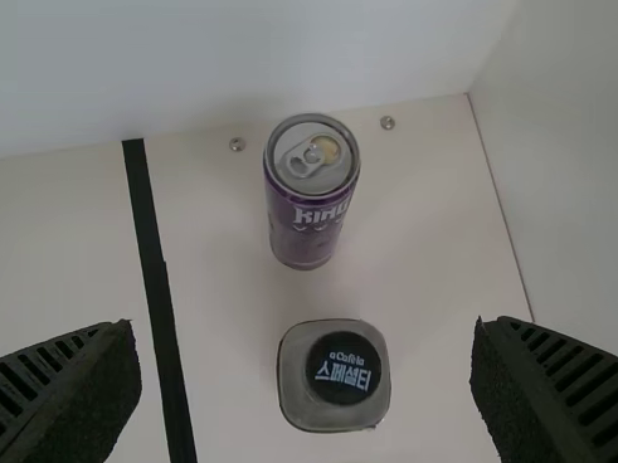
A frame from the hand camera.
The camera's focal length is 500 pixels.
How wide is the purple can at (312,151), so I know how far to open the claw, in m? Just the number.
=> 0.051
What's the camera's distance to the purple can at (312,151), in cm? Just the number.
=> 28.1
